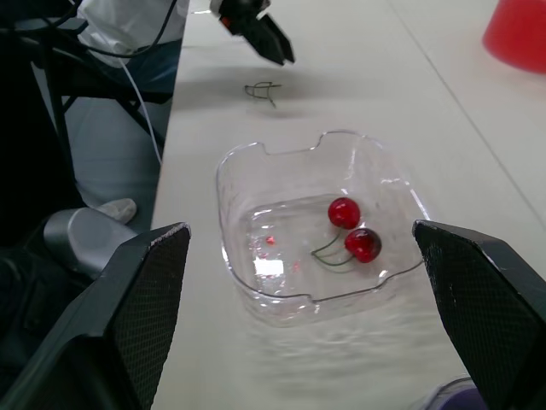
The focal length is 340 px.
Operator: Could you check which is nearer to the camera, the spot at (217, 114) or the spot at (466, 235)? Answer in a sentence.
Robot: It looks like the spot at (466, 235) is nearer.
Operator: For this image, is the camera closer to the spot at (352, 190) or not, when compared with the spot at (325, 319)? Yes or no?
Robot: No.
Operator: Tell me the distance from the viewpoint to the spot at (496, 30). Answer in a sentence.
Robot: The spot at (496, 30) sits about 0.504 m away.
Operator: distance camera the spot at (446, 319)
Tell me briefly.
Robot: 0.085 m.
